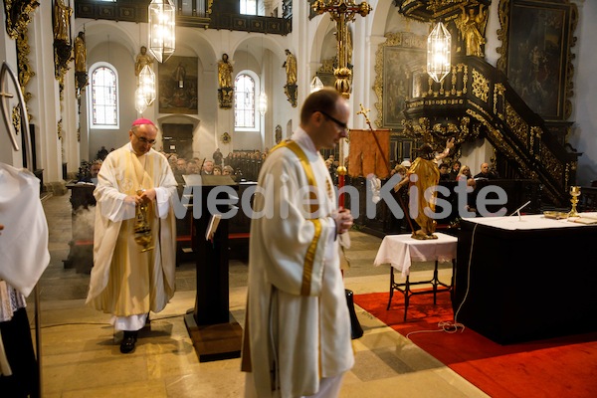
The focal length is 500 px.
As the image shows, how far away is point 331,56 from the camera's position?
69.4 ft

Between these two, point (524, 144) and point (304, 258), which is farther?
point (524, 144)

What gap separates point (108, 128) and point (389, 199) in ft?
66.1

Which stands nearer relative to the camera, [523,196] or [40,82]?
[523,196]

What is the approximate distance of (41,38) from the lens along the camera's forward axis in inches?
503

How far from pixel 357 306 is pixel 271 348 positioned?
137 inches

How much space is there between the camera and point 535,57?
42.6 ft

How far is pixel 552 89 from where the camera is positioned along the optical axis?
1329 centimetres

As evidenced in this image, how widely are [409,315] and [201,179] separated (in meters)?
2.59

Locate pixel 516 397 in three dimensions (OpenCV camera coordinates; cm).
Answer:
(152, 138, 344)

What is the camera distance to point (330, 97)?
2236mm

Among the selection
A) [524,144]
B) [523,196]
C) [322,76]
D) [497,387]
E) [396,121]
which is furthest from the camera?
[322,76]

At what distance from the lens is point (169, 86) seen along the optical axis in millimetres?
25781

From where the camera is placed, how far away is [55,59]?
1400 centimetres

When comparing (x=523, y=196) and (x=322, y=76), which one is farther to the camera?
(x=322, y=76)

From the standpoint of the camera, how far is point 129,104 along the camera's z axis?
25.9 meters

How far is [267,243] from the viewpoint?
218 cm

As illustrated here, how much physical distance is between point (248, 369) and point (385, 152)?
273 centimetres

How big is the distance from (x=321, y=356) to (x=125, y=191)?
277 cm

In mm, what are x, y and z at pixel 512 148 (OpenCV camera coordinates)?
(5041, -1181, 11656)

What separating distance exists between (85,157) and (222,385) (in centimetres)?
2378

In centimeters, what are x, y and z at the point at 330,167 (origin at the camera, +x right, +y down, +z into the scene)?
(87, -84, 1330)

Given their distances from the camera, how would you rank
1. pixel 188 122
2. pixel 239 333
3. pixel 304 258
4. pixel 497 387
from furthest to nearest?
1. pixel 188 122
2. pixel 239 333
3. pixel 497 387
4. pixel 304 258
